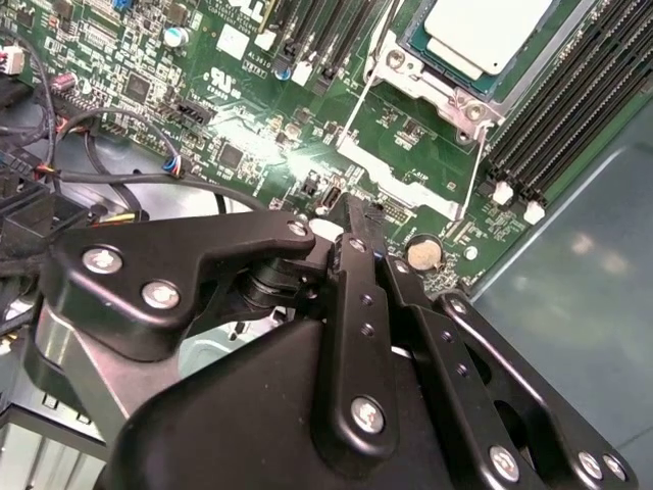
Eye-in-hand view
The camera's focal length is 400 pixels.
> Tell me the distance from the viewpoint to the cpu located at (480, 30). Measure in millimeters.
176 millimeters
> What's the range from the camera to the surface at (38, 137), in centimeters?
21.1 centimeters
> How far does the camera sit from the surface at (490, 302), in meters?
0.229 meters
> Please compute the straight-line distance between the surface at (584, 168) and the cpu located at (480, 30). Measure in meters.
0.093 meters
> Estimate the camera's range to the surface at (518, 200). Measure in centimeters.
20.0 centimeters
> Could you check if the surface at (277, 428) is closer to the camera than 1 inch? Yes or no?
No
